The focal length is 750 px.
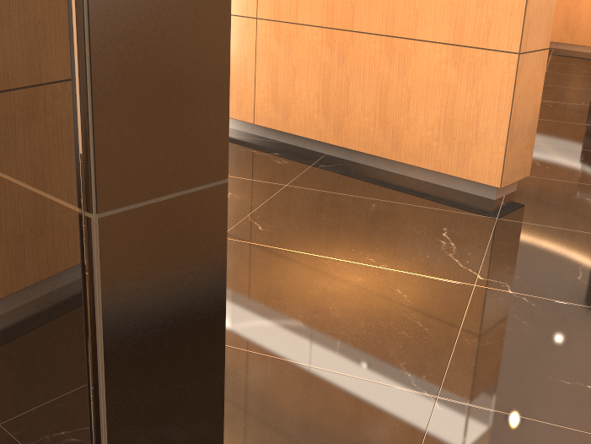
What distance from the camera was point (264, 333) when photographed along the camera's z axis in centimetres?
305

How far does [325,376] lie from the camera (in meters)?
2.78

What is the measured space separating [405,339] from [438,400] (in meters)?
0.42

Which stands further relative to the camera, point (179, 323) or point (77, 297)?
point (179, 323)

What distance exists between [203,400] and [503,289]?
1940mm

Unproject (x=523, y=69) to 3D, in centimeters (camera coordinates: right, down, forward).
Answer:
(136, -91, 447)

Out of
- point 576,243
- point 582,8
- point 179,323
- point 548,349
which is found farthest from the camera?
point 582,8

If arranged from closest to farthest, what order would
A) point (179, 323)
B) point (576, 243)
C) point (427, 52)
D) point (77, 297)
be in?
point (77, 297), point (179, 323), point (576, 243), point (427, 52)

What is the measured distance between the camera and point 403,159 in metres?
5.10

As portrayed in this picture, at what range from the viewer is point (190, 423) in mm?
2033

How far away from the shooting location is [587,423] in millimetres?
2592

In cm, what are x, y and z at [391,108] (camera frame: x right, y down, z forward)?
(65, -77, 506)

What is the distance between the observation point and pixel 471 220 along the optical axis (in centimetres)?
440

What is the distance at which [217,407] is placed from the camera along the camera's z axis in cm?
210

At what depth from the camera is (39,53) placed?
141cm

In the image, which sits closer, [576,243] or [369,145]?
[576,243]

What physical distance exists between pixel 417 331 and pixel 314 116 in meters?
2.72

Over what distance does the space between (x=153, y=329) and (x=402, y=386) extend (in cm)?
122

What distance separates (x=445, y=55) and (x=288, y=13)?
1340mm

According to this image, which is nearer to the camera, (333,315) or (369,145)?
(333,315)

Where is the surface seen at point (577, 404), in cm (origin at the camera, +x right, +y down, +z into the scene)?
(100, 64, 269)

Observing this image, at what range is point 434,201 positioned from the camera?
4.70 metres

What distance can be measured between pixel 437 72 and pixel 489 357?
7.65 ft
